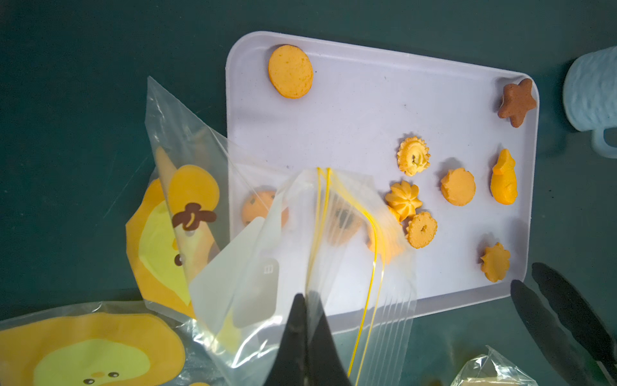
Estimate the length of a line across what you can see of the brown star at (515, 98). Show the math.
Physical size ~ 4.3 cm
Opposite edges: (503, 88), (529, 110)
Size in pixels = sqrt((529 - 503)**2 + (110 - 88)**2) = 34 px
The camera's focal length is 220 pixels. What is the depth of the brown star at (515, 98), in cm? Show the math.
Depth = focal length * physical size / size in pixels = 220 * 4.3 / 34 = 27.8 cm
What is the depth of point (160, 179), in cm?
15.8
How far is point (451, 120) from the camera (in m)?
0.25
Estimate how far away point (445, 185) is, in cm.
24.5
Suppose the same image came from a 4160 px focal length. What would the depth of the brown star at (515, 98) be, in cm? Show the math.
Depth = focal length * physical size / size in pixels = 4160 * 4.3 / 34 = 526.1 cm
